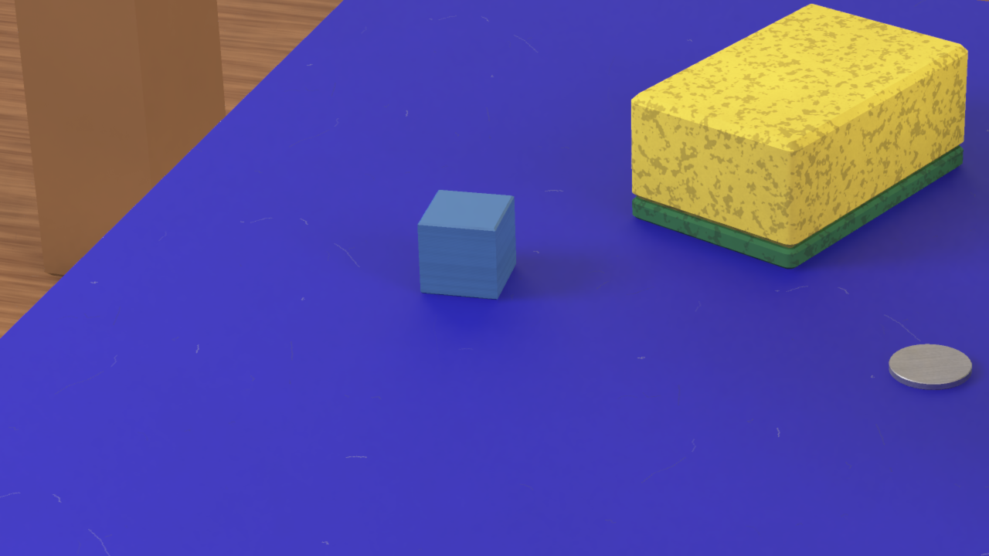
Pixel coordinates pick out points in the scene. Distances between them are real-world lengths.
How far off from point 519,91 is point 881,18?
12.9 cm

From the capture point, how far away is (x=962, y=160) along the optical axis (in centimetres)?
86.8

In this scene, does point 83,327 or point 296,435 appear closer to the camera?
point 296,435

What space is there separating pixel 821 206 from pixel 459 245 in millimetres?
101

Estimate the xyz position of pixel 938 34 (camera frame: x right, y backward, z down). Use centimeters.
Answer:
(14.2, -95.8, -7.8)

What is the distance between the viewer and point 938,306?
2.601 ft

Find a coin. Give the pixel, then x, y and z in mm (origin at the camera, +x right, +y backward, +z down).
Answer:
[930, 367], at (111, -760, 23)

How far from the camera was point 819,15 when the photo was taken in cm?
87.6

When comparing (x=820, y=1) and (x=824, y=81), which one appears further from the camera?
(x=820, y=1)

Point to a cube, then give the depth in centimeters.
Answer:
[467, 244], 79.8 centimeters

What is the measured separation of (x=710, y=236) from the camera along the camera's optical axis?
0.828 metres

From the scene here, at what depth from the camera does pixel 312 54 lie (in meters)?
0.959

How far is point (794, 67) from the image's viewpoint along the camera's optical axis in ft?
2.763

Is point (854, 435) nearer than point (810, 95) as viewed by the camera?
Yes

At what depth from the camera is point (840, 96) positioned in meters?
0.824

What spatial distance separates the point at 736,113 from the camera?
2.675 ft

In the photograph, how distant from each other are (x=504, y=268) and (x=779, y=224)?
0.076 meters

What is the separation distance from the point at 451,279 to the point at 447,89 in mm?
140

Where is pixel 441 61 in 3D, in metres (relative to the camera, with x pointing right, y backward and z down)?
(-0.017, -0.951, -0.069)
